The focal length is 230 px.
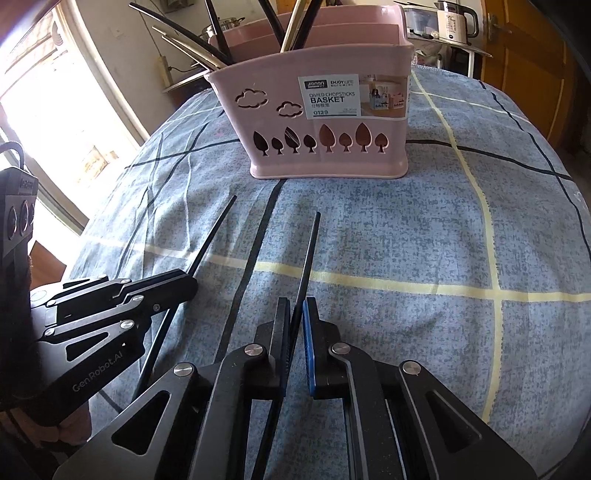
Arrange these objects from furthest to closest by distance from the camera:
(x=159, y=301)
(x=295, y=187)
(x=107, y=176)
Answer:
1. (x=107, y=176)
2. (x=295, y=187)
3. (x=159, y=301)

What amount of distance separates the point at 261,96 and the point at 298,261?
0.120 meters

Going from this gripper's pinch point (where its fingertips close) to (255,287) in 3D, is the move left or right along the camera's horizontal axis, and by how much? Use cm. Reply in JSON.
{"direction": "left", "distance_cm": 2.7}

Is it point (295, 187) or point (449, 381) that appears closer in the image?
point (449, 381)

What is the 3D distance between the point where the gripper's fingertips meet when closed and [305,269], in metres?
0.028

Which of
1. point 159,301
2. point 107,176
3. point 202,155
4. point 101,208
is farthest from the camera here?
point 107,176

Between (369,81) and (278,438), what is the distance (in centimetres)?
22.1

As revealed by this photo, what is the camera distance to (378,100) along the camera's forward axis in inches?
4.71

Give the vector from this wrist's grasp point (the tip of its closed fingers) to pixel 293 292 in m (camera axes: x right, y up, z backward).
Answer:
(-0.001, 0.009, -0.010)

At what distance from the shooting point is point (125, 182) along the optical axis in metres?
0.304

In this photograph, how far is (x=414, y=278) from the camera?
12.4 cm

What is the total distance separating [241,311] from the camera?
0.141 meters

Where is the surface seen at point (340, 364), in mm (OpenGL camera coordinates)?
(16, -41, -71)

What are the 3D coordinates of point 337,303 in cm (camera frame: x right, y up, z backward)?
(2.6, -3.3, -13.0)

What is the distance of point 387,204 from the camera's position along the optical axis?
15.5cm

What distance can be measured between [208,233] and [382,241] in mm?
135

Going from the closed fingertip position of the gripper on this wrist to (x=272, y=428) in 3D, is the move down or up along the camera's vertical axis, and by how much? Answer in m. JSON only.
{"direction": "down", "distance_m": 0.065}

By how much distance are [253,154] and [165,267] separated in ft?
0.417

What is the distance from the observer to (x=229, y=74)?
0.120 meters

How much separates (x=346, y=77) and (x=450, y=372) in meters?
0.185

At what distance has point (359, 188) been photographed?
0.552 feet

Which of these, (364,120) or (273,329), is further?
(364,120)

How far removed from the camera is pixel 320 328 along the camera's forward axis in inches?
3.68

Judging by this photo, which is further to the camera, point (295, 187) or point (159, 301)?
point (295, 187)

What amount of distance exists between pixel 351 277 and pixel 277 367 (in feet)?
0.262

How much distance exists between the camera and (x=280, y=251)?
0.156 meters

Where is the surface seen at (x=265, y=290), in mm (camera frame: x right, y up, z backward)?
(-18, -27, -144)
